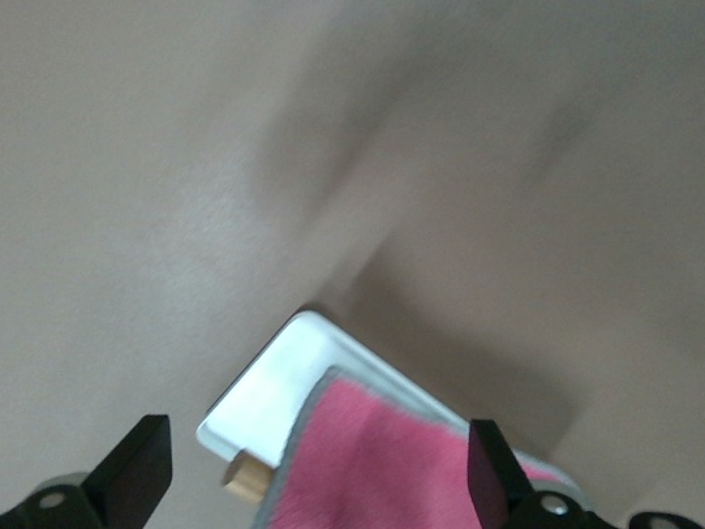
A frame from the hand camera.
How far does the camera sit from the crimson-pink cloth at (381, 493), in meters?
0.202 m.
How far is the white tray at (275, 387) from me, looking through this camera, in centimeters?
28.4 cm.
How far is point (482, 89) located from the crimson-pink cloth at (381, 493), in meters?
0.185 m.
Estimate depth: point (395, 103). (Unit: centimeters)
23.9 cm.
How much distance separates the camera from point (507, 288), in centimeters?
27.1 cm.
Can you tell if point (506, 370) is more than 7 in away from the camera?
Yes.
